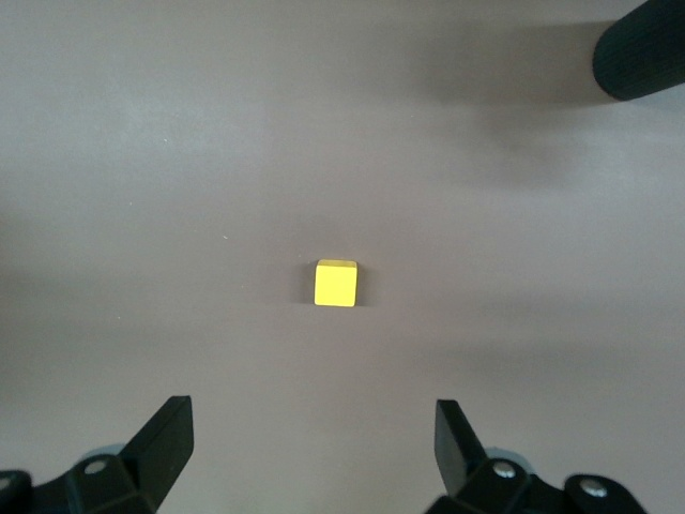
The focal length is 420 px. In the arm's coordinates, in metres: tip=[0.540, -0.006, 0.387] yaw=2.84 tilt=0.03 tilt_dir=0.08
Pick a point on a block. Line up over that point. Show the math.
Block: pixel (334, 283)
Where the gripper would land: (340, 273)
Gap right in the picture ≈ -0.007 m
Gap up in the picture ≈ -0.012 m
Picture right, in the arm's axes = (cos(yaw), sin(yaw)) = (cos(2.84), sin(2.84)) = (-0.955, 0.297)
Picture up, in the arm's axes = (-sin(yaw), cos(yaw)) = (-0.297, -0.955)
Move = gap right × picture right + gap up × picture up = -0.007 × (-0.955, 0.297) + (-0.012) × (-0.297, -0.955) = (0.010, 0.009) m
Goal = tip + move = (0.540, -0.006) + (0.010, 0.009) = (0.550, 0.003) m
Distance to move = √(0.010² + 0.009²) = 0.013 m
Lined up to begin with (within 0.02 m)? 0.013 < 0.02, so yes
